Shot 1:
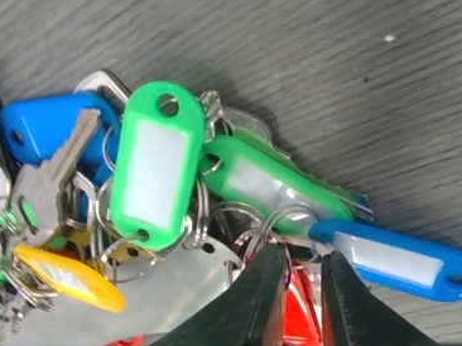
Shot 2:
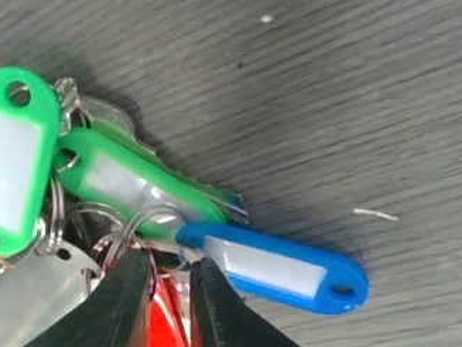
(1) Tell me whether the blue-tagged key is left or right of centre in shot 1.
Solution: right
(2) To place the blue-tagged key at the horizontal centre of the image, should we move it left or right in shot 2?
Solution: left
